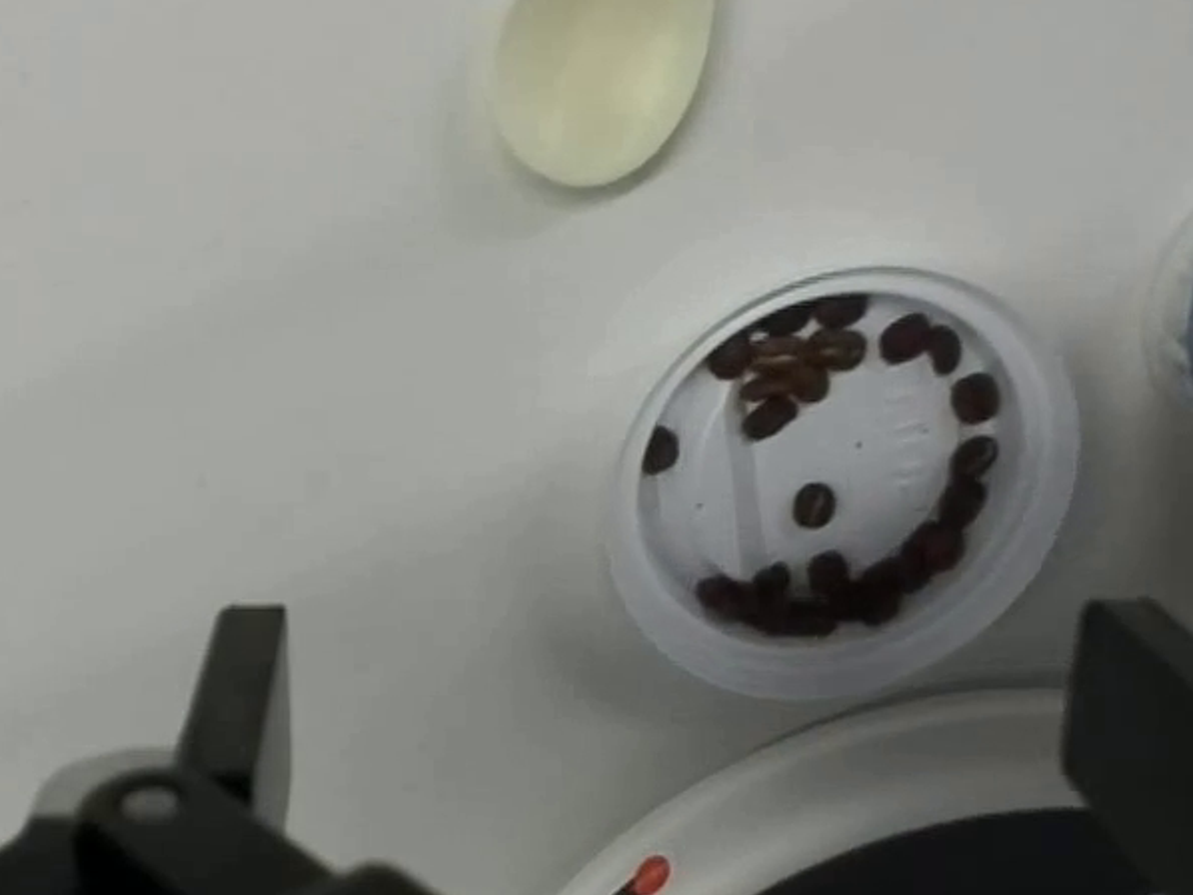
Starting from the middle of the photo, should the arm slide left or right to touch the round white stand at [820, 778]?

right

Swinging the camera right or left: which one points it more at the round white stand at [820, 778]?

right

If this photo were rotated 180 degrees, would the coffee lid end up right of centre?

no

Which side should I shove the coffee lid from, right or left, so it slides out of the frame across the closer side edge?

left

